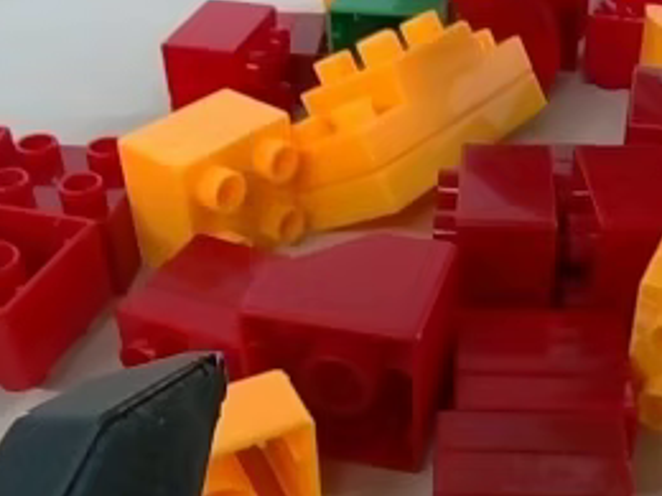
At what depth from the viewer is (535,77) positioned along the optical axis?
0.915ft

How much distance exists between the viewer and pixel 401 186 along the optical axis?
227mm

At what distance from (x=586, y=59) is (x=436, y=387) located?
16.0cm

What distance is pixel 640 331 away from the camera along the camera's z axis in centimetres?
16.3

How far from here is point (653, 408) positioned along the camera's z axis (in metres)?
0.17

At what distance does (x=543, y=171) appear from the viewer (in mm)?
195

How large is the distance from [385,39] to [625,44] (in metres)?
0.09

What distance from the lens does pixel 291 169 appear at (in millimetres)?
219

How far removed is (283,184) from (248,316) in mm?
68

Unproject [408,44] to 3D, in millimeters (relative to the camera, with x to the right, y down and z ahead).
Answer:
(19, -47, 238)

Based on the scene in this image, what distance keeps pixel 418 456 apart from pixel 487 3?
5.69 inches

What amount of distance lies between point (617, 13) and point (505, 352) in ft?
0.51

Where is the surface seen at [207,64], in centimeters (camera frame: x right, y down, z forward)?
(-2.8, -4.3, 25.1)

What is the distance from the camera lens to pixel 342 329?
0.15 metres

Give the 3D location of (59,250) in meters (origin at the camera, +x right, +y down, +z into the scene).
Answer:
(-0.051, 0.001, 0.203)

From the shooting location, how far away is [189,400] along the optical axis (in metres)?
0.10

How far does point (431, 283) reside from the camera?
0.17 meters

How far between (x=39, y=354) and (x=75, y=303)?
0.042ft
